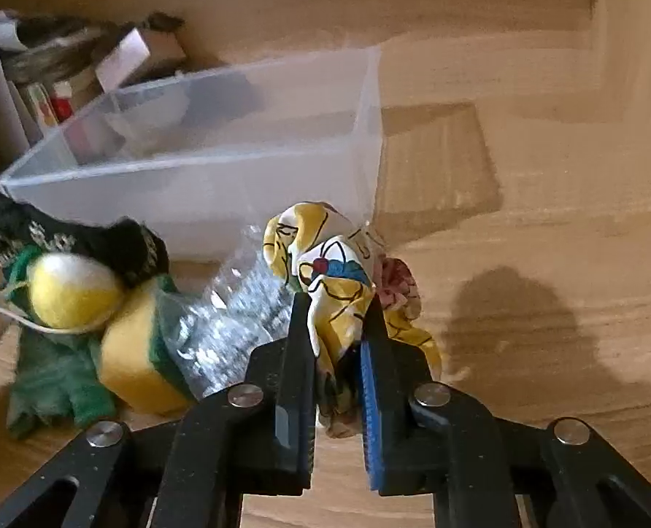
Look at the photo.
> Farther one, the surface at (555,148) or the surface at (294,426)?
The surface at (555,148).
> Farther one, the surface at (460,396) or the surface at (411,19)?
The surface at (411,19).
> Farther one, the surface at (295,124) or the surface at (574,206)?
The surface at (295,124).
> Depth to the surface at (198,136), please. Give it in cm.
38.7 cm.
